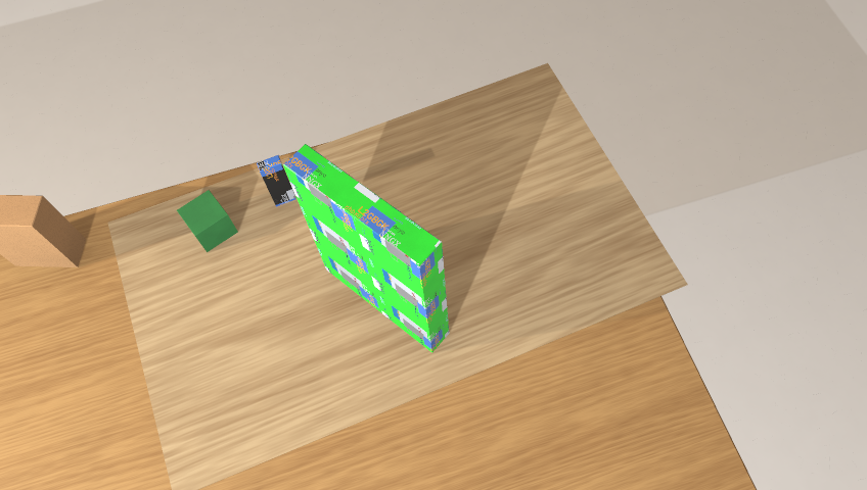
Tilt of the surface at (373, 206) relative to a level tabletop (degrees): 0
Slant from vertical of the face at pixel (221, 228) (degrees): 0
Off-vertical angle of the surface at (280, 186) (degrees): 0
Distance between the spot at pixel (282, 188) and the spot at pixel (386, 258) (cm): 25.5
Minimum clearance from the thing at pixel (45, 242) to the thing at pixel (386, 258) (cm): 28.3
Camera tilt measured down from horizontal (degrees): 63
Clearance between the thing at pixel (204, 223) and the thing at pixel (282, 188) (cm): 5.2
